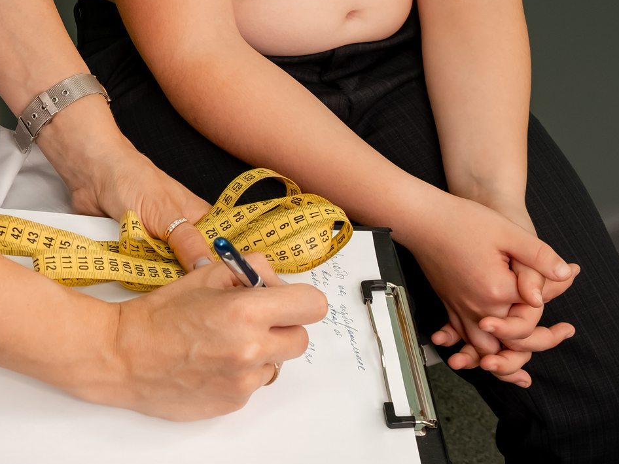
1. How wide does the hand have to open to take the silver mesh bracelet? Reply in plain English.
Around 0.016m, I'd say.
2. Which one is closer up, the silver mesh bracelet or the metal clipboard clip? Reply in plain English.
The metal clipboard clip.
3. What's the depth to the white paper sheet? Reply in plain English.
Depth: 0.851m.
